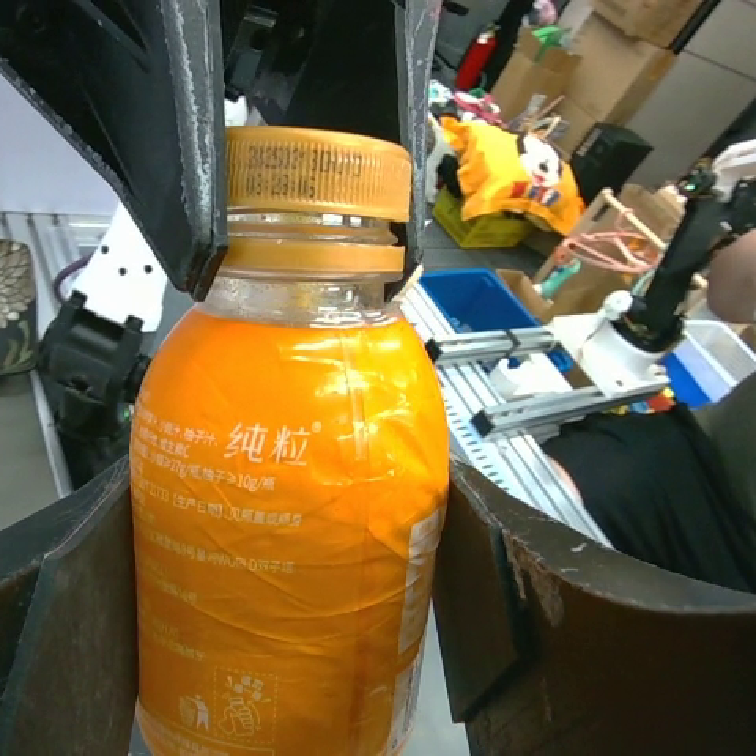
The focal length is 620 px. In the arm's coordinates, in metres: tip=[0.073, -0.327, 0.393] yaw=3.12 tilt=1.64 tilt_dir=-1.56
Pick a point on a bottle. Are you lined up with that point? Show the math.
Bottle: at (289, 437)
Spot straight below the gripper: (292, 458)
Gap right in the image ≈ -0.015 m
Gap up in the image ≈ -0.031 m (measured in the arm's xy plane; from this camera angle, the point appears above the landing spot)
Image right, in the arm's axes = (cos(yaw), sin(yaw)) = (cos(3.12), sin(3.12)) = (-1.000, 0.022)
Image up, in the arm's axes = (-sin(yaw), cos(yaw)) = (-0.022, -1.000)
Move = gap right · image right + gap up · image up = -0.015 · (-1.000, 0.022) + (-0.031) · (-0.022, -1.000) = (0.016, 0.031) m
Target = tip + move = (0.073, -0.327) + (0.016, 0.031) = (0.089, -0.296) m
Length of the move = √(0.016² + 0.031²) = 0.035 m
Lined up (within 0.02 m)? 0.035 ≥ 0.02, so no
